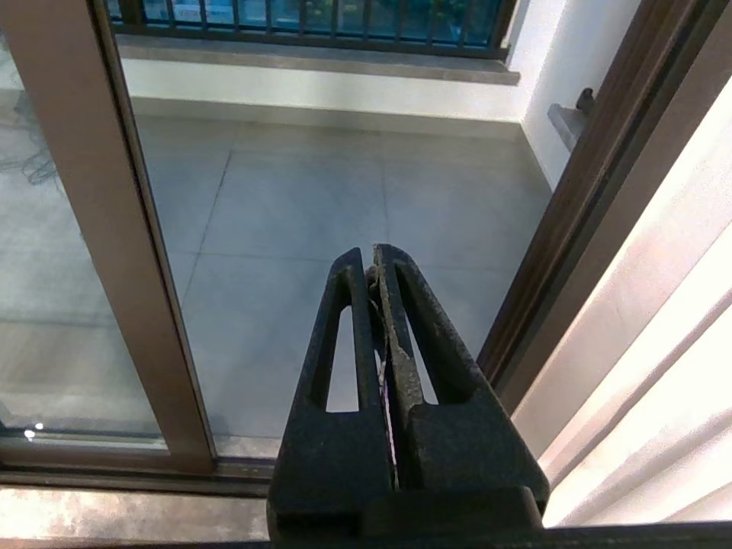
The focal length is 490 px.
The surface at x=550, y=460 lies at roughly 659 millimeters from the camera.
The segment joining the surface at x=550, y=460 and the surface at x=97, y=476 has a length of 955 millimeters.
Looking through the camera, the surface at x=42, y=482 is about 1046 millimeters away.
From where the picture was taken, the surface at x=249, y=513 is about 1043 millimeters away.
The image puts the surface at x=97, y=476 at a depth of 1060 millimeters.
